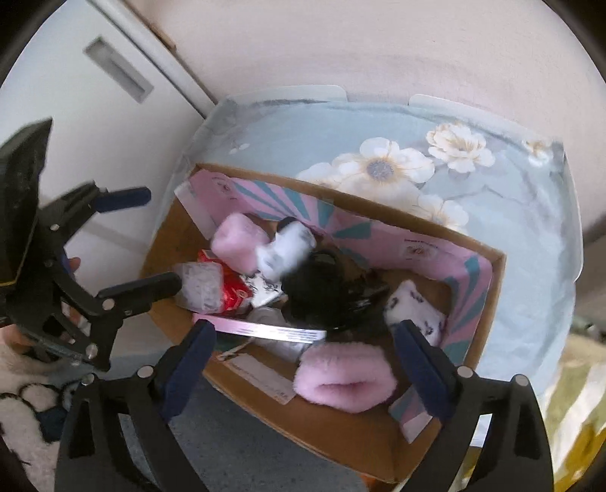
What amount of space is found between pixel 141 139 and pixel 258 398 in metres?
0.479

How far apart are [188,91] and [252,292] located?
45.3 centimetres

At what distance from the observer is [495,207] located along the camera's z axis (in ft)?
0.642

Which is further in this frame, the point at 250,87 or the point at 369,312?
the point at 250,87

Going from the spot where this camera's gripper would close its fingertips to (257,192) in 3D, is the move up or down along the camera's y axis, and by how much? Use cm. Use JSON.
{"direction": "up", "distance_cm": 10.1}

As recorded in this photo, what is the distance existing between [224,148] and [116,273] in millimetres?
344

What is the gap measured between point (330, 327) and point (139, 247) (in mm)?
440

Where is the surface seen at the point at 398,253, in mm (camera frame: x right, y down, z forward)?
(80, -3, 184)

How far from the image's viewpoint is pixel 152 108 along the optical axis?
0.322 m

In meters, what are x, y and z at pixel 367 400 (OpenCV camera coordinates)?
(0.050, 0.111, 0.150)

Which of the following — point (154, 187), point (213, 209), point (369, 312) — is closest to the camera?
point (369, 312)

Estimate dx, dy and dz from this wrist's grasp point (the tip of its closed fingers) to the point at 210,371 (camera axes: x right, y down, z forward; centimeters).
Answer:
(-7.4, 5.4, 2.8)

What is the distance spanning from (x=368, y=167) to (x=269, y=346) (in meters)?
0.238

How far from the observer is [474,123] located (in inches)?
8.79

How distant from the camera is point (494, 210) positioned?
0.196 metres

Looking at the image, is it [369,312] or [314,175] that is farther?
[314,175]

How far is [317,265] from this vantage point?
0.716ft

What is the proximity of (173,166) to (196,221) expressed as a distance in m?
0.251

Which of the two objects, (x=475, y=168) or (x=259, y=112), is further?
(x=259, y=112)

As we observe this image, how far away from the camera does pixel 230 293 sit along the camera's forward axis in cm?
23.8

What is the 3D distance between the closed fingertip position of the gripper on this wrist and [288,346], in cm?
10.4

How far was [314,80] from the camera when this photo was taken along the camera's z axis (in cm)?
30.0

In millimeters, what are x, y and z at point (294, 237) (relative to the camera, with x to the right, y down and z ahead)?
(-8, -18, 220)

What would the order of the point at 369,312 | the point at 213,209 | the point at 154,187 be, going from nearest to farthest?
the point at 369,312 < the point at 213,209 < the point at 154,187

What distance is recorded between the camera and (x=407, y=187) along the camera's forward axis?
24.3 centimetres

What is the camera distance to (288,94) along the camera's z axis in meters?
0.352

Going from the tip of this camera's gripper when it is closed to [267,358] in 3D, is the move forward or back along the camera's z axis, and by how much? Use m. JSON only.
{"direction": "forward", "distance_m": 0.079}
